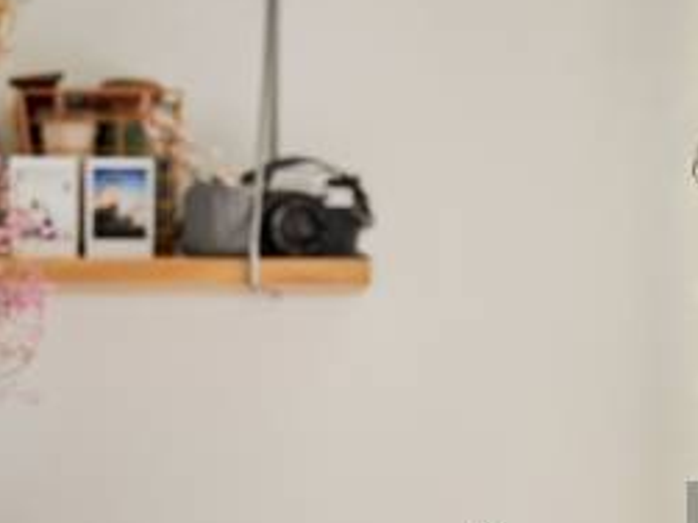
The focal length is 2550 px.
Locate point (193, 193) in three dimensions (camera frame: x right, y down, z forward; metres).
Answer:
(-0.25, -0.11, 4.07)

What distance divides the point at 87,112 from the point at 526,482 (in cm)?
92

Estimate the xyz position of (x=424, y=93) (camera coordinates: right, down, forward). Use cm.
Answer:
(12, -28, 419)

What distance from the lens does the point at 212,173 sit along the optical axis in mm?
4147

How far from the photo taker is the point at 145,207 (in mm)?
4057

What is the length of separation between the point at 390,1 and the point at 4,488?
101cm

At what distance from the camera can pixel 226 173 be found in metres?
4.14

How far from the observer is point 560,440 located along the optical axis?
4160 mm

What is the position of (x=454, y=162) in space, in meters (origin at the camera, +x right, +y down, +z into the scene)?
(0.17, -0.16, 4.19)

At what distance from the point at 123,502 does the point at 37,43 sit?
751 millimetres

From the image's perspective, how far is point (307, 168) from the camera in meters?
4.18

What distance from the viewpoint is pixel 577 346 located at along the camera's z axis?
4.17m

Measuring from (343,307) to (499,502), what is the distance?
0.41m

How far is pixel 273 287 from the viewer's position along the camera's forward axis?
414cm

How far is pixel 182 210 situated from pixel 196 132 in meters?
0.14

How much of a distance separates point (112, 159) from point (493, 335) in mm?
680

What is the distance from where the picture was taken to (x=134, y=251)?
4055mm

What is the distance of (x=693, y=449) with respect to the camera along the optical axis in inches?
162
